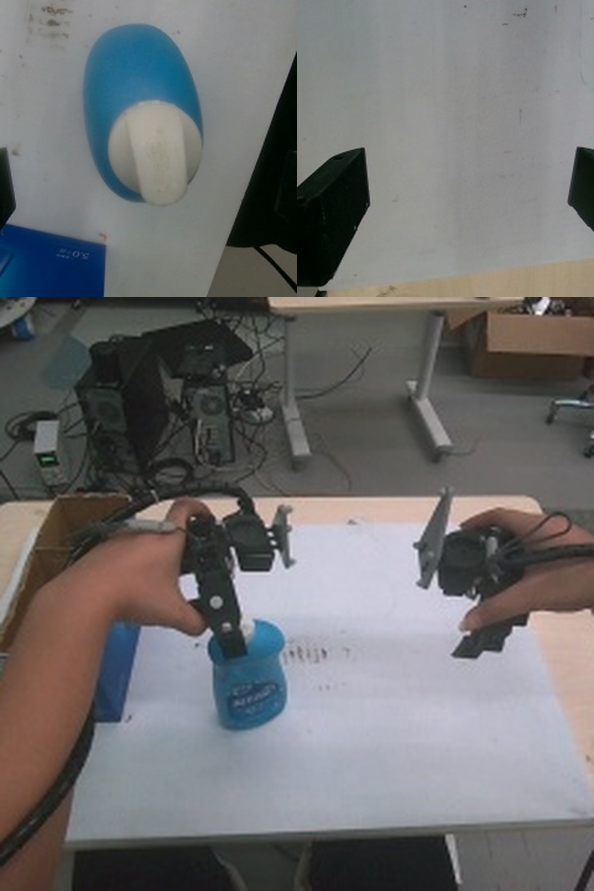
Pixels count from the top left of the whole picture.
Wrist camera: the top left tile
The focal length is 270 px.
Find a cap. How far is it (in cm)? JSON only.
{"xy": [156, 153], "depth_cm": 8.4}
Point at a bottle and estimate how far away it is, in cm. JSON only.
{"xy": [136, 79], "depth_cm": 10.2}
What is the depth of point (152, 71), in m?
0.10
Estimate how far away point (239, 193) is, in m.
0.30
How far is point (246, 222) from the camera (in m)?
0.43
